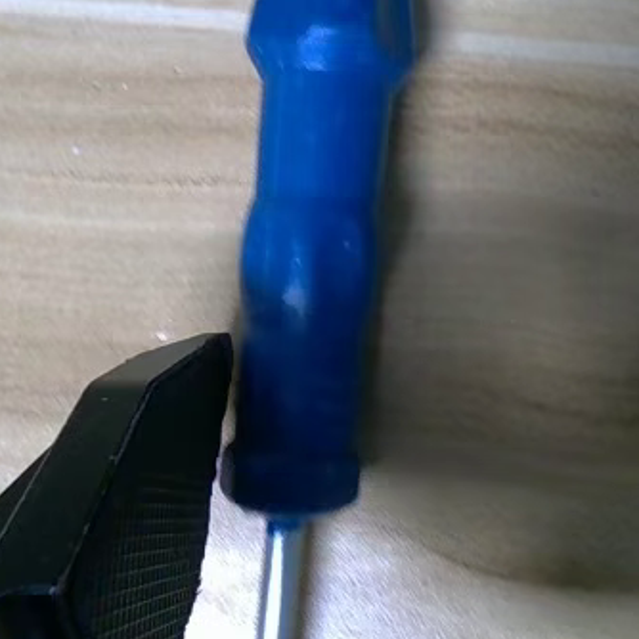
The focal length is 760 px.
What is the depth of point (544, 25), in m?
0.12
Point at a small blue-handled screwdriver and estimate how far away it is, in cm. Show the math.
Location: (331, 31)
Edge pixels: (242, 284), (376, 292)
Size in the image = √((376 − 242)² + (292 − 284)²) = 134 px
Real size ≈ 1.8 cm
Depth = focal length × real size / size in the image = 760 × 1.8 / 134 = 10.2 cm
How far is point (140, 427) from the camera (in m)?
0.07
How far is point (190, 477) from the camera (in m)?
0.09
